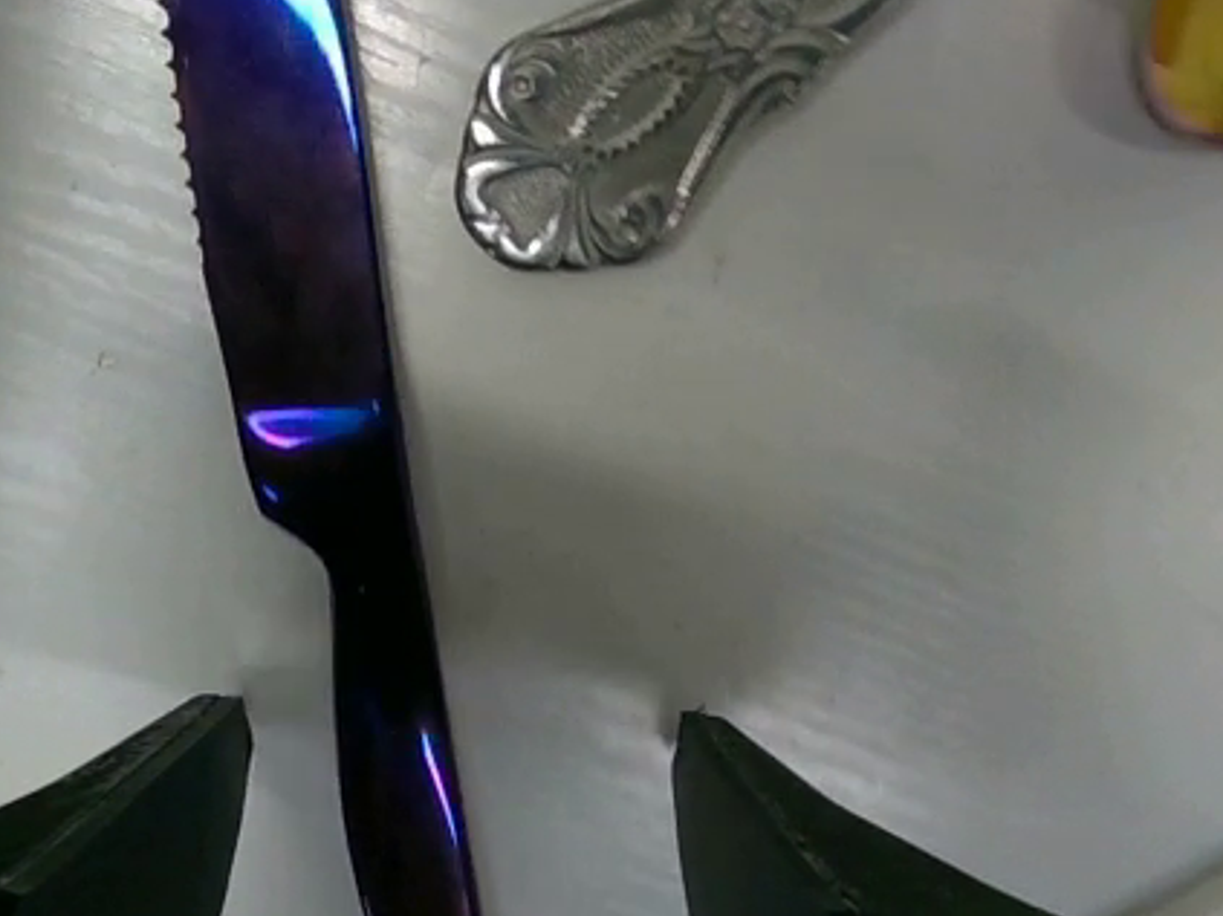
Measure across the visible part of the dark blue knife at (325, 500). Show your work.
True size ~ 1.8 cm
Endpoints: (263, 510), (406, 488)
Apparent size = sqrt((406 - 263)**2 + (510 - 488)**2) = 145 px
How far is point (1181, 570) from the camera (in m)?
0.141
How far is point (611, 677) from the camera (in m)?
0.151
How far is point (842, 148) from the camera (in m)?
0.123
